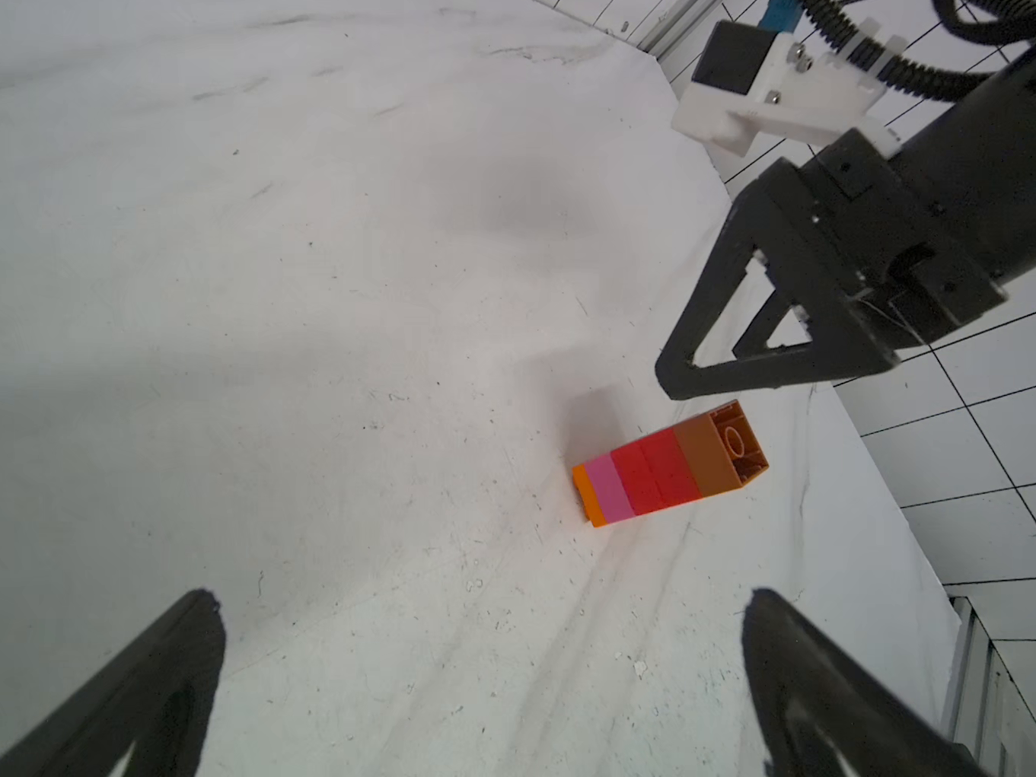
Longest visible extent of the joined red-and-orange block seen at <699, 458>? ~8.9 cm
Depth estimate for the joined red-and-orange block seen at <699, 458>, please. ~22.6 cm
